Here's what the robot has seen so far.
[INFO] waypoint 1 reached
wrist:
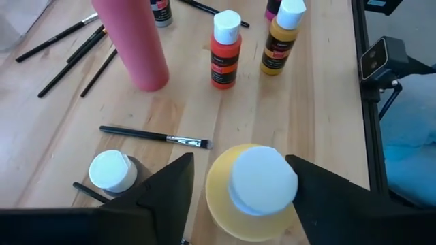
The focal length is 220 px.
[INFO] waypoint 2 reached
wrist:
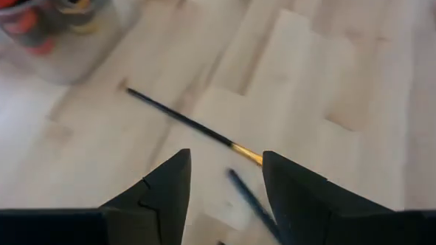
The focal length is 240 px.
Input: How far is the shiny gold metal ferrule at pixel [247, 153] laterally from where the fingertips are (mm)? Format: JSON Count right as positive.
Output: {"right_mm": 31}
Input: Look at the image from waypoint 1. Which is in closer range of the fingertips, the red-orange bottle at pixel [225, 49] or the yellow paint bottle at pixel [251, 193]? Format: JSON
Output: {"value": "yellow paint bottle"}
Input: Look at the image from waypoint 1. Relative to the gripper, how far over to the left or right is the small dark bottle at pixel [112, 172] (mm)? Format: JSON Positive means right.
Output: {"right_mm": -83}
